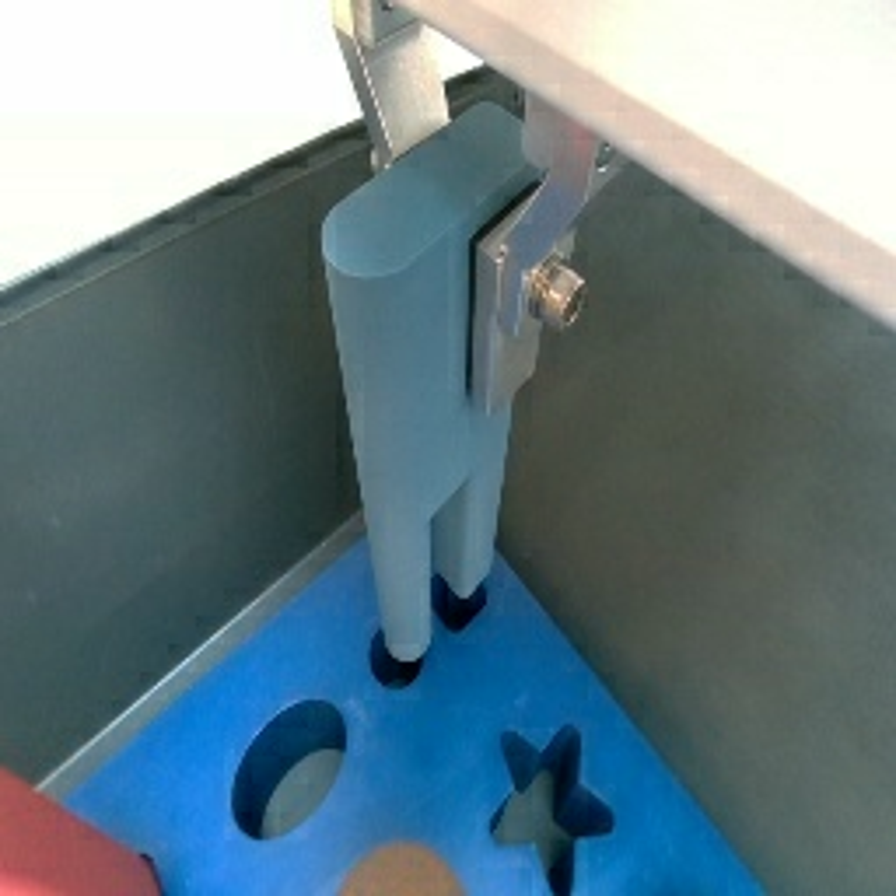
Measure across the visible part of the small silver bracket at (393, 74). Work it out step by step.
Physical size ≈ 2.0 cm
Endpoints: (356, 86), (436, 62)
Size in pixels = sqrt((436 - 356)^2 + (86 - 62)^2) = 84 px
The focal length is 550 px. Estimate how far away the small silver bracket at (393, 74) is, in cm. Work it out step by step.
Depth = focal length * physical size / size in pixels = 550 * 2.0 / 84 = 13.1 cm
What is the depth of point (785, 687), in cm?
22.2
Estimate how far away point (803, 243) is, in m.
0.06
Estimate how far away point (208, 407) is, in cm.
23.9
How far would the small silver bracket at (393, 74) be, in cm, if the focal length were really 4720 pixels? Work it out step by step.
Depth = focal length * physical size / size in pixels = 4720 * 2.0 / 84 = 112.4 cm
